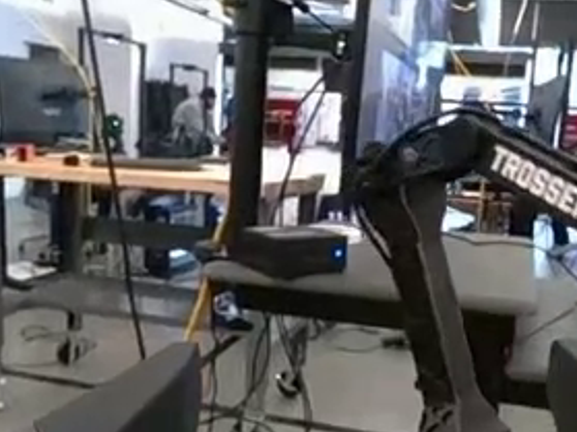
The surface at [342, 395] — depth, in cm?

308.2 cm.

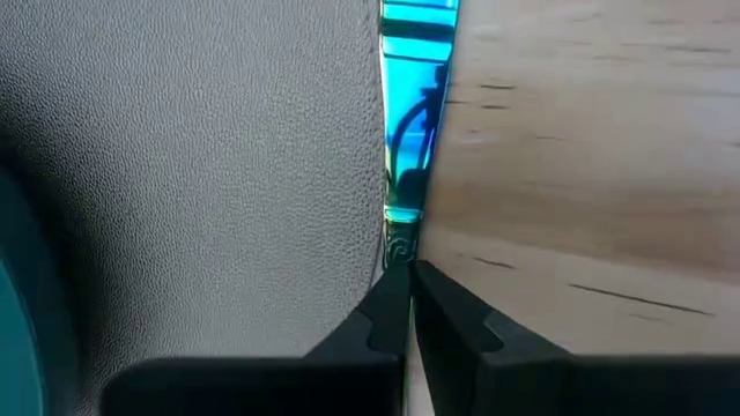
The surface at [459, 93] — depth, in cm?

9.4 cm.

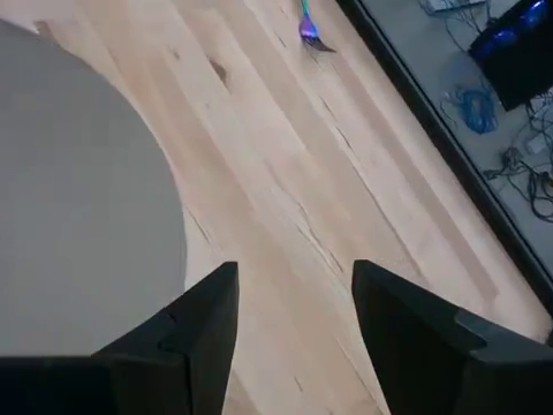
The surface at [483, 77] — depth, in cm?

231.3 cm.

